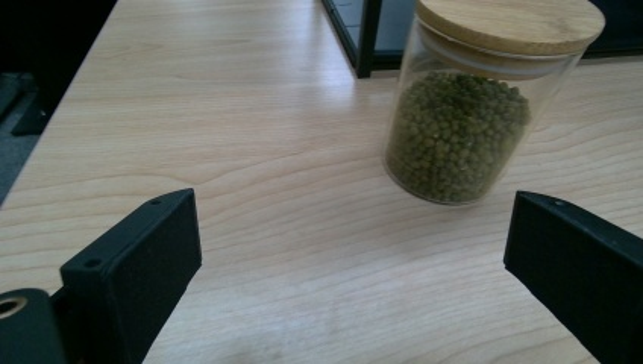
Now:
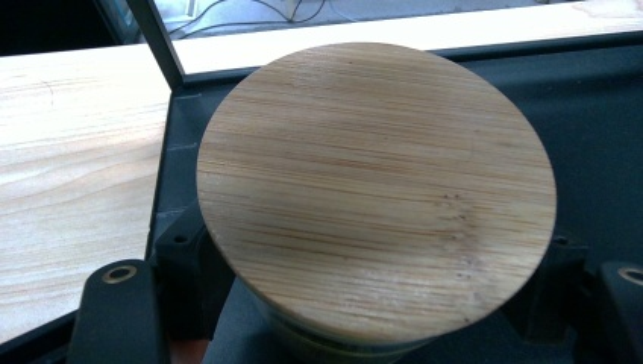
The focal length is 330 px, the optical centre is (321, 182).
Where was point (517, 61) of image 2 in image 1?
out of view
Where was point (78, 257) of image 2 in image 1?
[295, 24]
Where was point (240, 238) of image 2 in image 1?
out of view
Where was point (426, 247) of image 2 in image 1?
out of view
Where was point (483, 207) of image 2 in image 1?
out of view
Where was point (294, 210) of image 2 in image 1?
out of view
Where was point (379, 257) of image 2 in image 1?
out of view
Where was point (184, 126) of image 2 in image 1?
out of view
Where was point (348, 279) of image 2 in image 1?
out of view
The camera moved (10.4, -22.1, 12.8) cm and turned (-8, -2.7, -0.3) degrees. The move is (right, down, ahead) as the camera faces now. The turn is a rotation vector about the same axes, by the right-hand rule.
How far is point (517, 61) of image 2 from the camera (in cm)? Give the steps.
Match in image 1: out of view, so can't triangulate
Depth by eye: about 21.5 cm
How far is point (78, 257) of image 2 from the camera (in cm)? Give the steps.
Match in image 1: (295, 24)
Lens distortion: small
Corrected for the turn = (295, 24) rotated by (8, 2.7, 0.3) degrees = (310, -37)
Shift in y = -37 - 257 = -294 px
Pixels from centre = -37 - 182 = -219 px
Depth = (focal length * move down - pixels from centre * move ahead) / shift = (330 * (-22.1) - (-219) * 12.8) / (-294) = (-7293 - (-2803.2)) / (-294) = -4489.8 / (-294) = 15.3 cm
